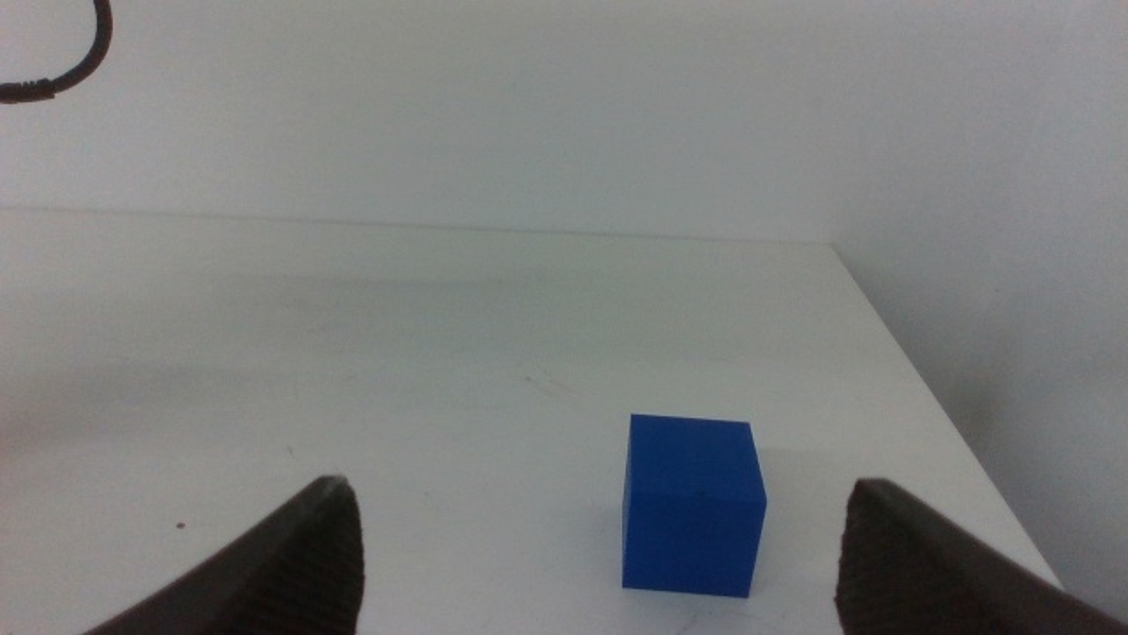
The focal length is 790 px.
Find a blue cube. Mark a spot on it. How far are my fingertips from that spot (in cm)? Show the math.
Where the fingertips would meet: at (601, 536), depth: about 11.9 cm
Blue cube: at (693, 503), depth: about 28.6 cm
Ahead = object depth - fingertip depth = 28.6 - 11.9 = 16.7 cm
Right of the fingertips: about 4.3 cm
Down from the fingertips: about 3.3 cm
Distance = sqrt(ahead^2 + right^2 + down^2) = sqrt(16.7^2 + 4.3^2 + 3.3^2) = 17.6 cm
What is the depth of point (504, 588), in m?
0.31
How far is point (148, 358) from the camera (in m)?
0.45
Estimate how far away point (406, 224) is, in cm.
65.1
